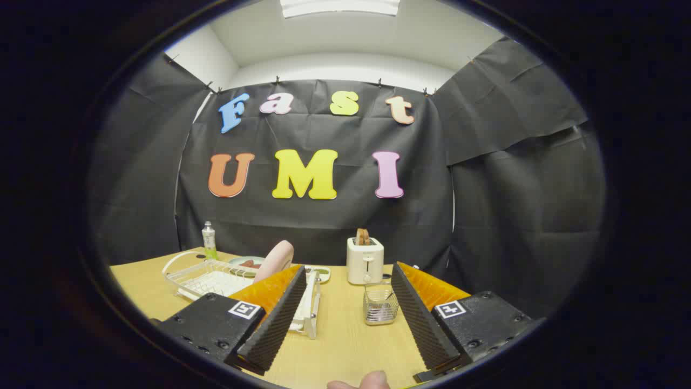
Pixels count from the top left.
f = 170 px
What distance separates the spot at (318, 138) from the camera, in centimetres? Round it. About 96 centimetres.
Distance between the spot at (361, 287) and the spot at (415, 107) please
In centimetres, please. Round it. It's about 135 centimetres.
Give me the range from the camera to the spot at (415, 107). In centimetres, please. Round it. Depth: 108 centimetres.
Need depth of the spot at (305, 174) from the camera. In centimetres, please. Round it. 92 centimetres or so.
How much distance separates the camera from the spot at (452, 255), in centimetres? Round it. About 90 centimetres.
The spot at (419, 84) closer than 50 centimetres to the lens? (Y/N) N
